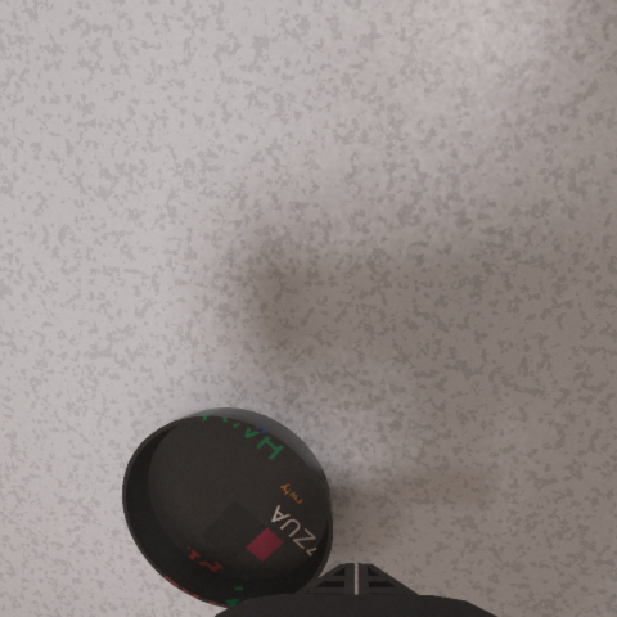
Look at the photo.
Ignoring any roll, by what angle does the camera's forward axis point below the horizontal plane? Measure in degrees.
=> around 69°
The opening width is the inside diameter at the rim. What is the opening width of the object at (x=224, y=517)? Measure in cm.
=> around 6.4 cm
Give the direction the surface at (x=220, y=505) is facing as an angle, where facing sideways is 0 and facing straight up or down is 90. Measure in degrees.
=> around 90°
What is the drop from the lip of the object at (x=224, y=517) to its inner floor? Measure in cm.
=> around 0.9 cm
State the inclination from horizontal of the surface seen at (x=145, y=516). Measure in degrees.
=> around 75°
